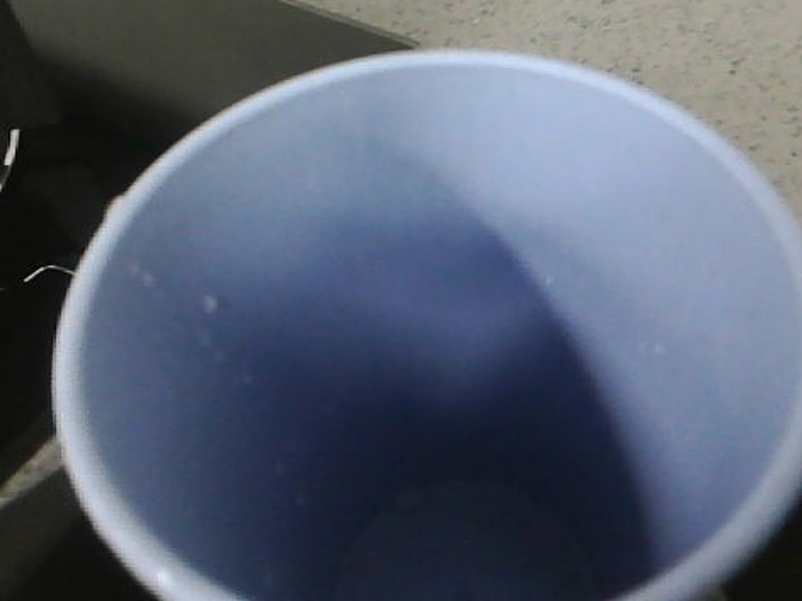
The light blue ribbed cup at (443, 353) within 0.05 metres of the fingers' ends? yes
